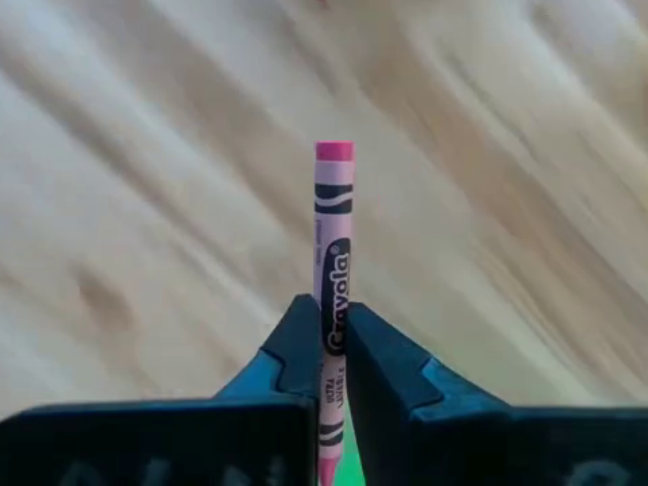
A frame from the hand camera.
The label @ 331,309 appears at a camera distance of 9.9 centimeters.
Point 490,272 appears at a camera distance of 27.4 centimeters.
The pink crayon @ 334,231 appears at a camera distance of 9.5 centimeters.
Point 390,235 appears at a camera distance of 26.5 centimeters.
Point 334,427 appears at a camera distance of 10.4 centimeters.
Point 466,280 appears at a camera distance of 27.3 centimeters.
